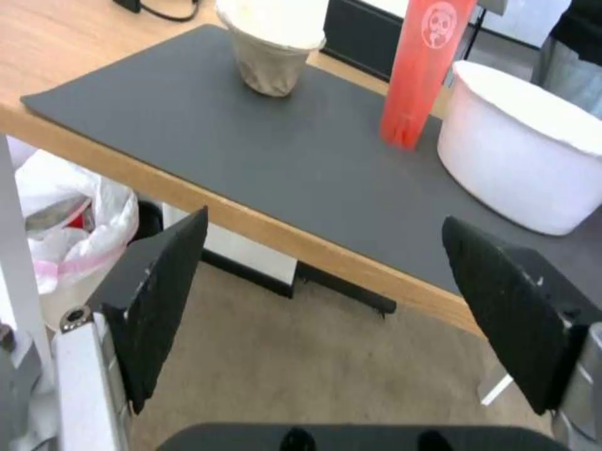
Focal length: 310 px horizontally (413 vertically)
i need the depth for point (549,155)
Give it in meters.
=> 0.319 m.
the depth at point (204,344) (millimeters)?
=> 1053 mm.
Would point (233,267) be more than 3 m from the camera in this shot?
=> No.
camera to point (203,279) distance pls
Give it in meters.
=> 1.227 m.
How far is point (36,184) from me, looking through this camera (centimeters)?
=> 78.3 cm.
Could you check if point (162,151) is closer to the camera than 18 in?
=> Yes.
